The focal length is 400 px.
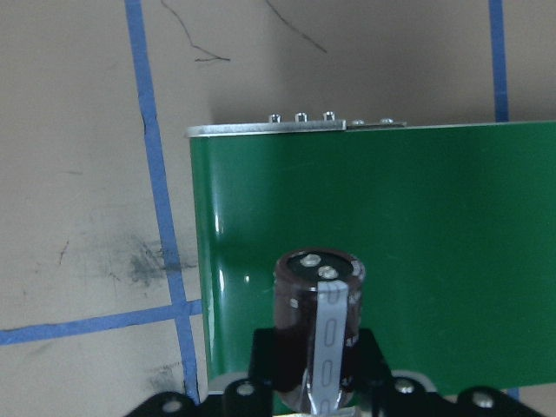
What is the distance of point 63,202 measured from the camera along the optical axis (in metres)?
0.265

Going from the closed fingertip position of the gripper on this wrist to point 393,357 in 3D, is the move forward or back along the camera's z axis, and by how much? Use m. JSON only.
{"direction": "forward", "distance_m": 0.058}

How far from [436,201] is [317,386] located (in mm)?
126

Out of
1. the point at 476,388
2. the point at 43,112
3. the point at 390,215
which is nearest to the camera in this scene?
the point at 476,388

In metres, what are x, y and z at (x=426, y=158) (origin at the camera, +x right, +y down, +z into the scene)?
(0.077, -0.026, 0.213)

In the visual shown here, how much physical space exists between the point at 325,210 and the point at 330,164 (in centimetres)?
2.4

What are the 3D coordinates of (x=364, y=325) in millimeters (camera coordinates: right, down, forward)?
(45, 64, 217)

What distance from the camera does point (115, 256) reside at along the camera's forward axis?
0.273 metres

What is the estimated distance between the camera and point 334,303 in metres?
0.127

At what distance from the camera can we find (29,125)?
0.846 ft

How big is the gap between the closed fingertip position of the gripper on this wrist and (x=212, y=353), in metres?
0.077

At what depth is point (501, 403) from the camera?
102mm

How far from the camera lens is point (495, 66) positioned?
28.1 cm

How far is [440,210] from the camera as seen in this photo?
217 millimetres

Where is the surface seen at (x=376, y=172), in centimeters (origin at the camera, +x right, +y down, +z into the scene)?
(5.0, -1.9, 21.0)

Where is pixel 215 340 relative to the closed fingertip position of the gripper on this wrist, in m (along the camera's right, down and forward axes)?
(-0.047, 0.012, 0.054)

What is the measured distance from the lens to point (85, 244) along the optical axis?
0.886ft

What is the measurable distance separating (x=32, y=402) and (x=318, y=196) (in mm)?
250

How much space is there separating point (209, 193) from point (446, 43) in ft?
0.649

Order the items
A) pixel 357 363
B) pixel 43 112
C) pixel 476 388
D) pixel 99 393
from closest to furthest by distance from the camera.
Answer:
pixel 476 388 < pixel 357 363 < pixel 43 112 < pixel 99 393

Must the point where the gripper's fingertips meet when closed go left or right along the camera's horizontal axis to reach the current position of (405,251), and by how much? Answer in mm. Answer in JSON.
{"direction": "right", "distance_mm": 55}

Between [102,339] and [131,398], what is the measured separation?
0.157 feet

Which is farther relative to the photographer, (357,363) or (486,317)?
(486,317)

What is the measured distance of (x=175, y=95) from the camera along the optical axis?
26.4 centimetres

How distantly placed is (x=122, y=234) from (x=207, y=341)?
102 mm

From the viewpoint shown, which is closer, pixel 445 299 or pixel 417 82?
pixel 445 299

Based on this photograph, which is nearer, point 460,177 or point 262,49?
point 460,177
